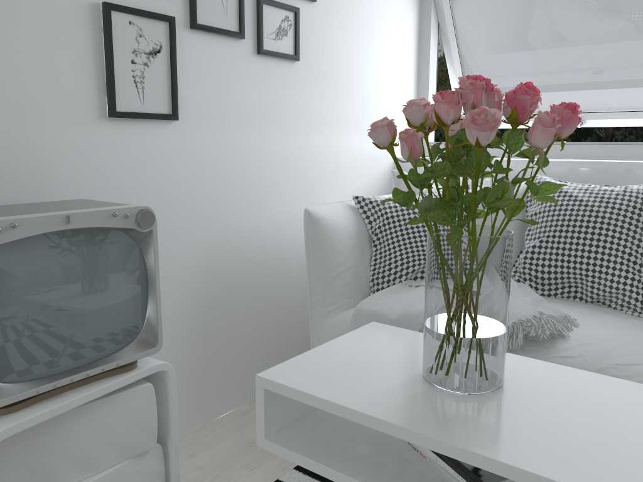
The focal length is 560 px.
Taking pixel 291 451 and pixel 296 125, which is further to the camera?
pixel 296 125

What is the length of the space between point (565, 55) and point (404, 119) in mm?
812

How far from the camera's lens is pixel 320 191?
7.75 ft

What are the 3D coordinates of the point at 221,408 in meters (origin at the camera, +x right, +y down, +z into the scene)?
(-0.37, 0.61, 2.04)

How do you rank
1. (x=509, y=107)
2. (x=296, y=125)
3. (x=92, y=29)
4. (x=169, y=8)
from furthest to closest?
(x=296, y=125), (x=169, y=8), (x=92, y=29), (x=509, y=107)

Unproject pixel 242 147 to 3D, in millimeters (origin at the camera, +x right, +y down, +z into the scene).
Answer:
(-282, -333, 1977)

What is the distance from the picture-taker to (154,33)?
5.37 feet

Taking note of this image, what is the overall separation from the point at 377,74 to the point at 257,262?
3.67 ft

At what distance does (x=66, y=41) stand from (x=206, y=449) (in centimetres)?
129

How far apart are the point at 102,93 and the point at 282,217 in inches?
33.5

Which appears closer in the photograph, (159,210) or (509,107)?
(509,107)

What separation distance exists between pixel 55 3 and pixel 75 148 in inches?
14.4

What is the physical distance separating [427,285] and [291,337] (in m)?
1.31

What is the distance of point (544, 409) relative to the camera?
1.01 metres

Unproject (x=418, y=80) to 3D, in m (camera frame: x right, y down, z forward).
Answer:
(0.51, -0.84, 2.91)

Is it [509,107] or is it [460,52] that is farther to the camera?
[460,52]

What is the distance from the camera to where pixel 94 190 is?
5.10 feet

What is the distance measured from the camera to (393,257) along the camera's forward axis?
6.68ft

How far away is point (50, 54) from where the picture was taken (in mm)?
1420

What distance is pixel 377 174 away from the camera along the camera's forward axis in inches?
106

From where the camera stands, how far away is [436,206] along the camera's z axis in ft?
3.39

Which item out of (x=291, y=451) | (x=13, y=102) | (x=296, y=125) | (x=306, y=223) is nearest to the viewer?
(x=291, y=451)

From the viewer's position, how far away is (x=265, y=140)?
2068mm
